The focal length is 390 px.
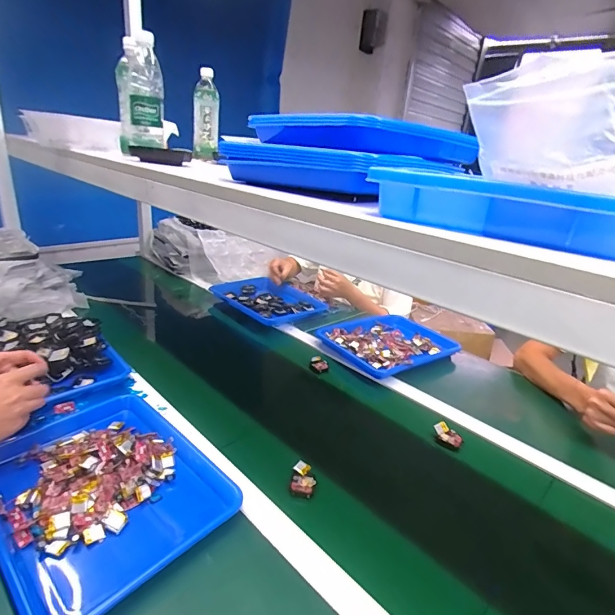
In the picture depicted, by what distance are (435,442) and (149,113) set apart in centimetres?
81.0

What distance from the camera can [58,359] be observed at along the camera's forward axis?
75.1cm

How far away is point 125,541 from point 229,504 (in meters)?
0.127

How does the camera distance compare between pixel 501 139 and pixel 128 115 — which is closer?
pixel 501 139

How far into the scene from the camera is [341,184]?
43.7cm

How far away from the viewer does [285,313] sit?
3.650 ft

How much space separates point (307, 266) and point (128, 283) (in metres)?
0.682

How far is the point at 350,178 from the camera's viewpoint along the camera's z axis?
1.403ft

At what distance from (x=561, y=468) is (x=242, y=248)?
44.83 inches

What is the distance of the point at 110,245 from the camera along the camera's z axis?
2.048m

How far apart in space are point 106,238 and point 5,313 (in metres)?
1.196

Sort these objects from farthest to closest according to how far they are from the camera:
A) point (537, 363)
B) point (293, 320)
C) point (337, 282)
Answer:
1. point (337, 282)
2. point (293, 320)
3. point (537, 363)

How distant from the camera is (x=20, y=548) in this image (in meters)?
0.452

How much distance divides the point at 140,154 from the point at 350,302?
729 mm

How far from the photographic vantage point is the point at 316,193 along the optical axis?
46.7cm

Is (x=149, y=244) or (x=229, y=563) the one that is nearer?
(x=229, y=563)

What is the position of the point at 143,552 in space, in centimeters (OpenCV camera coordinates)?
(-19.6, 29.2, 46.4)

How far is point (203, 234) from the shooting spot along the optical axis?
54.36 inches

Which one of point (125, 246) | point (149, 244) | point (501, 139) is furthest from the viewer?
point (125, 246)

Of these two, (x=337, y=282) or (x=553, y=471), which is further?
(x=337, y=282)

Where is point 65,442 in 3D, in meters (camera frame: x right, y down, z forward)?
(-0.373, 0.208, 0.601)

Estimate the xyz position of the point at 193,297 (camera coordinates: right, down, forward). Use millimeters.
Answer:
(-410, -35, 1399)

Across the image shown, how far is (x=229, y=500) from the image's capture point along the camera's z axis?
1.672ft
